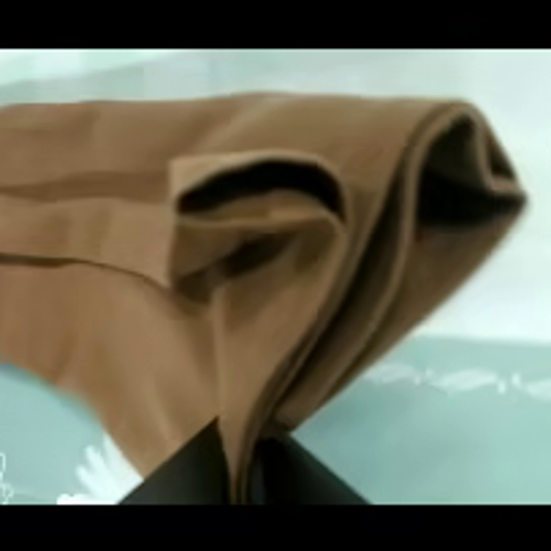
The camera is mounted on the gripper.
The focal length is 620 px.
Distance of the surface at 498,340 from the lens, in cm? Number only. 27.0
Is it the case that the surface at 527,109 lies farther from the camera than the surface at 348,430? no
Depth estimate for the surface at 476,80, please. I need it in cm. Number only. 25.5
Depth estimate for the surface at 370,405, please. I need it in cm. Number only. 30.1
